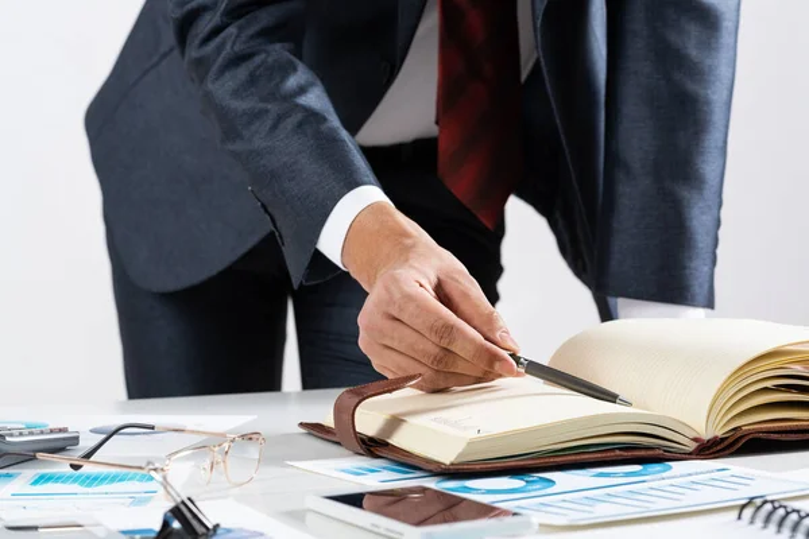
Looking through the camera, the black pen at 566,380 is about 1.418 m away.
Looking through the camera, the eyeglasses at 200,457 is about 1.346 m away.
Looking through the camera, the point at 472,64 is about 1.871 m away.
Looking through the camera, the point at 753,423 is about 1.367 m away.
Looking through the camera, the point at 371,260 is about 1.530 m away.
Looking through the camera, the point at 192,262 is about 2.024 m away.
